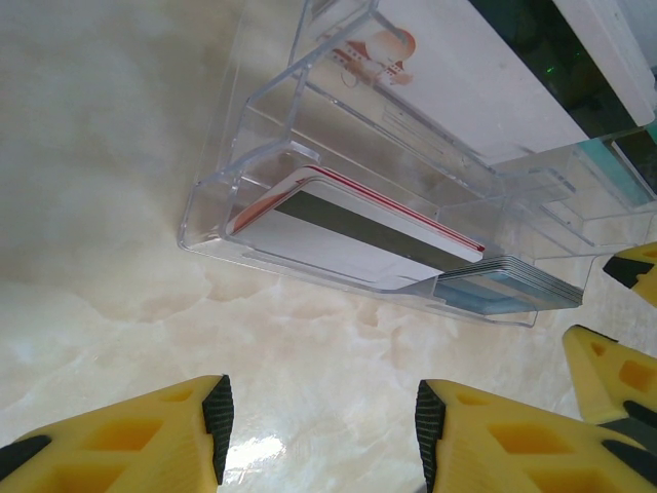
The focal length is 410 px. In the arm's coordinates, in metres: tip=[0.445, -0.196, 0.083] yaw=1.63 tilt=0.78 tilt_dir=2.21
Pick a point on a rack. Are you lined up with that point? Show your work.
Rack: at (546, 210)
Going straight down, the gripper lands at: (207, 336)
Offset right in the picture ≈ 0.257 m
Offset up in the picture ≈ 0.053 m
Picture right, in the arm's axes = (cos(yaw), sin(yaw)) = (cos(1.63), sin(1.63)) = (-0.059, 0.998)
Picture up, in the arm's axes = (-sin(yaw), cos(yaw)) = (-0.998, -0.059)
Move = offset right × picture right + offset up × picture up = 0.257 × (-0.059, 0.998) + 0.053 × (-0.998, -0.059) = (-0.068, 0.253) m
Goal = tip + move = (0.445, -0.196) + (-0.068, 0.253) = (0.377, 0.057) m
Distance to move = √((-0.068)² + 0.253²) = 0.262 m
Lined up (within 0.02 m)? 0.262 ≥ 0.02, so no
